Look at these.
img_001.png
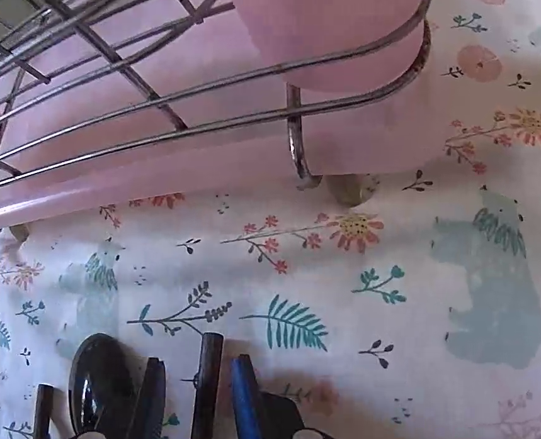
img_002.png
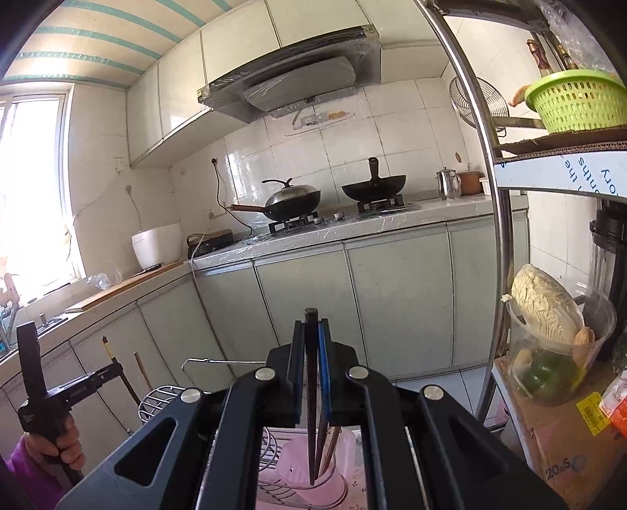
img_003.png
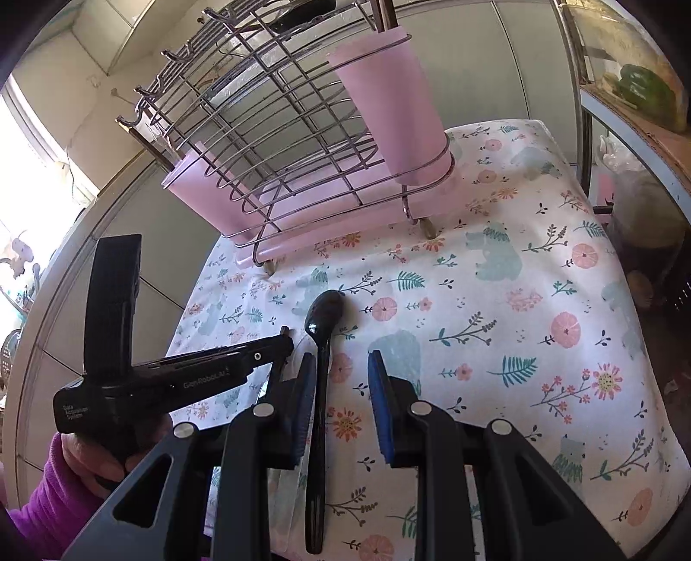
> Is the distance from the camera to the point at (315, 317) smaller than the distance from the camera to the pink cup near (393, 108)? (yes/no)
no
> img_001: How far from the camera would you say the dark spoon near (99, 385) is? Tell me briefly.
Roughly 13 centimeters from the viewpoint.
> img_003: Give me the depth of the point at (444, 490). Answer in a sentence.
It's roughly 5 centimeters from the lens.
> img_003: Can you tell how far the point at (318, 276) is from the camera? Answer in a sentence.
The point at (318, 276) sits about 25 centimeters away.
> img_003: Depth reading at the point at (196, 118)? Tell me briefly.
78 centimeters, roughly.
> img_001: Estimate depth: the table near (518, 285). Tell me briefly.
11 centimeters from the camera.
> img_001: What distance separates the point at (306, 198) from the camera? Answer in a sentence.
That's 15 centimeters.
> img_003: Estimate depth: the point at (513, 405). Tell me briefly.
Estimated at 12 centimeters.
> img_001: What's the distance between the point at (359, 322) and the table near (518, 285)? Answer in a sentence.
That's roughly 6 centimeters.
